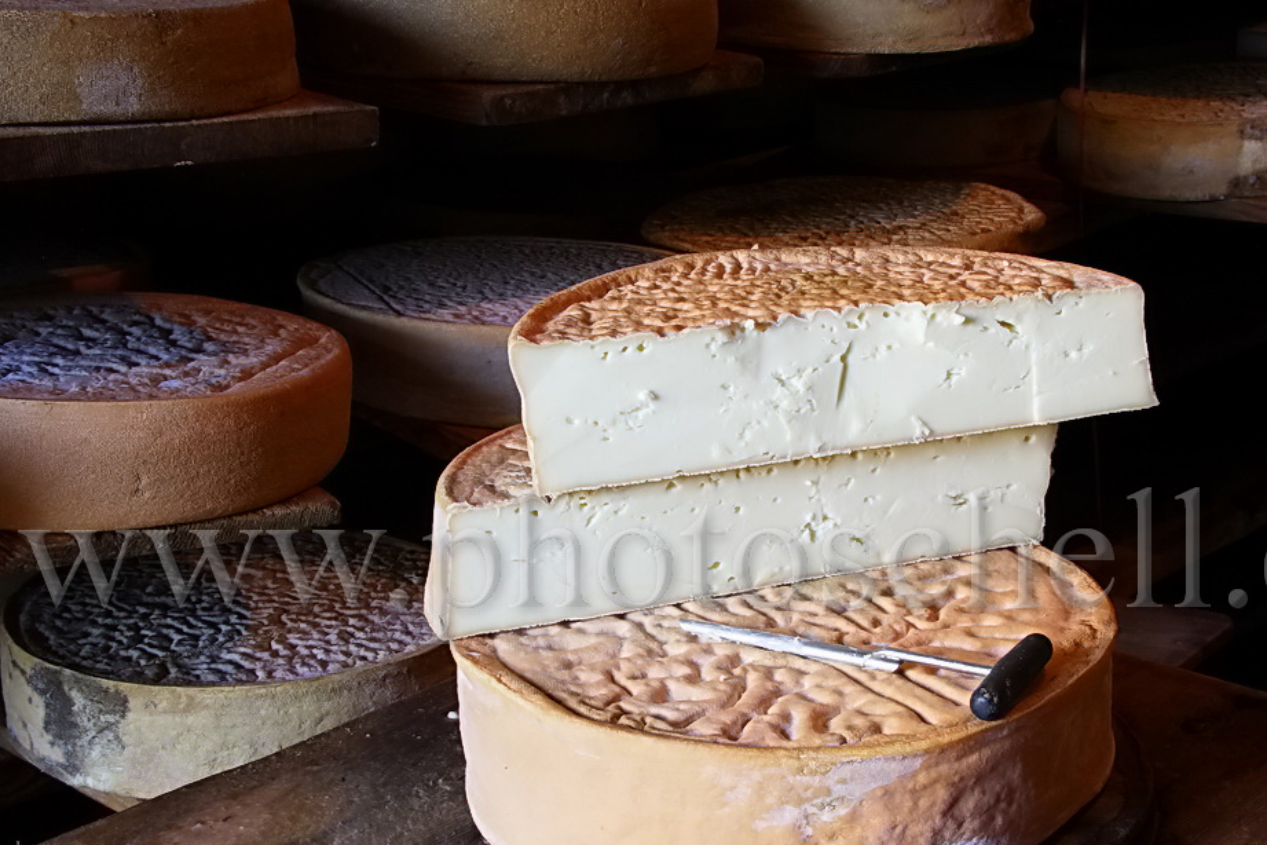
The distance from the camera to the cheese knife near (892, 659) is 117 cm.
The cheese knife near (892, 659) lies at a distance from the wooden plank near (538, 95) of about 66 cm.
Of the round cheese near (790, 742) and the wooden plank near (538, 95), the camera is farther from the wooden plank.
